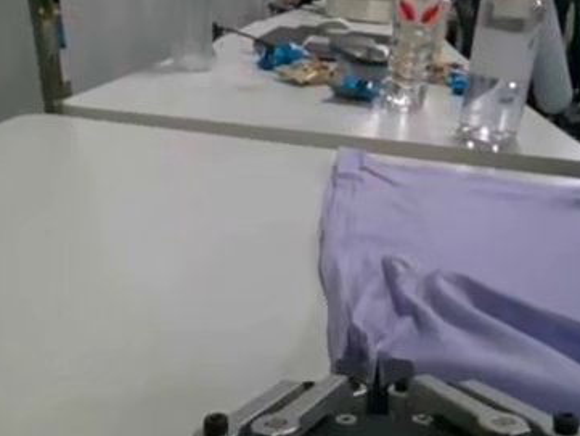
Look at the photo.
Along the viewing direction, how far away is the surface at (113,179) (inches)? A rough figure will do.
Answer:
16 inches.
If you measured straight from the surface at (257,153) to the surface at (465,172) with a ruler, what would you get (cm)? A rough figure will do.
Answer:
19 centimetres.
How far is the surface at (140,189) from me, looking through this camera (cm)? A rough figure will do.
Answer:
39 centimetres.
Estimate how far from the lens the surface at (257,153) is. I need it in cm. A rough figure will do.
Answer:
48 centimetres.
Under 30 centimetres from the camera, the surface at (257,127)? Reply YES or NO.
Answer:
NO.
